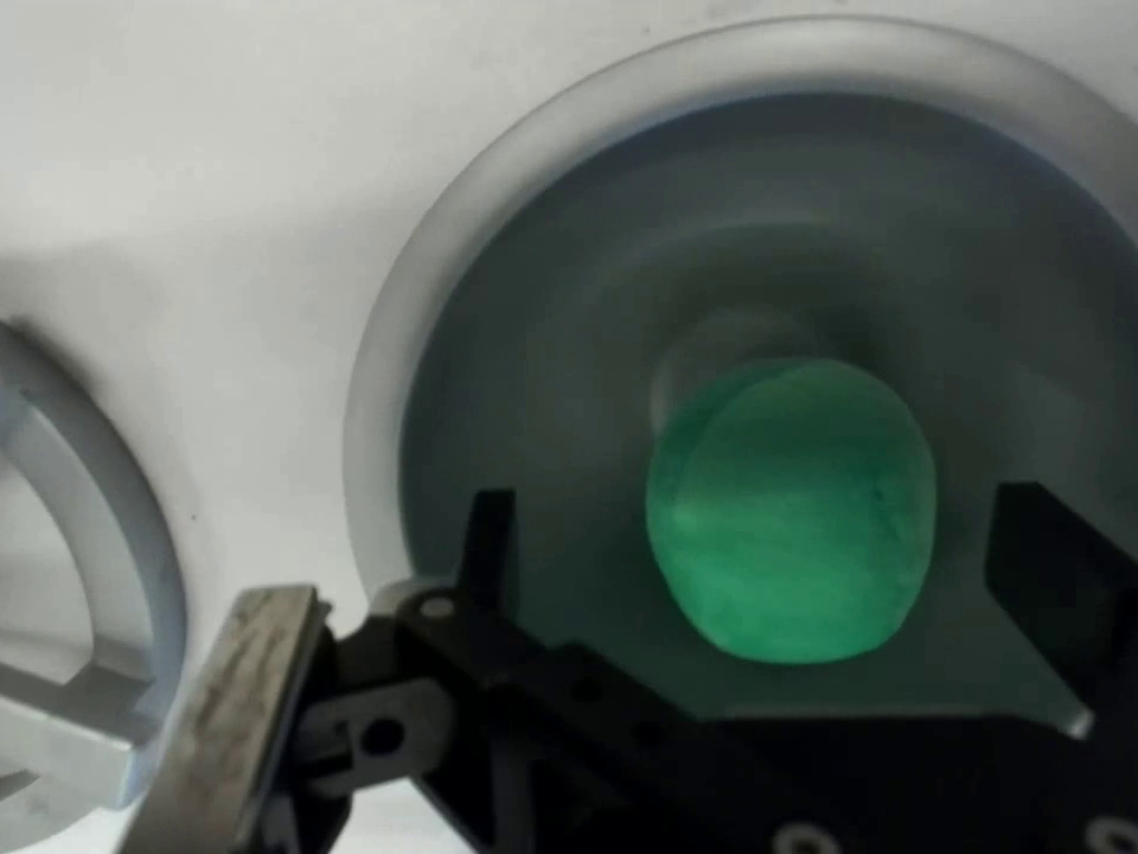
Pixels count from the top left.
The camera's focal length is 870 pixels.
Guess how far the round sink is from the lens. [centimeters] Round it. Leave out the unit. 16
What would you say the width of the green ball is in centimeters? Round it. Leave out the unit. 5
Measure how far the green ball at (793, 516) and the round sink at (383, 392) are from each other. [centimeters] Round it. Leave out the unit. 8
